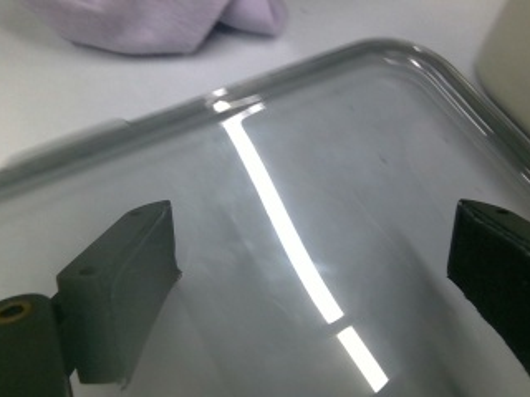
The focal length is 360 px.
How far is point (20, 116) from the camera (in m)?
0.13
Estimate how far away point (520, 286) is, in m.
0.07
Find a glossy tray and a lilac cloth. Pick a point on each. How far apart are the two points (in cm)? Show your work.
Glossy tray: at (315, 166), depth ≈ 12.7 cm
Lilac cloth: at (126, 27), depth ≈ 15.0 cm
Difference in the image plane ≈ 9.8 cm
Depth difference = 15.0 − 12.7 = 2.3 cm
Total distance = √(difference in the image plane² + depth difference²) = √(9.8² + 2.3²) = 10.1 cm
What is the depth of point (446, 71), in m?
0.15
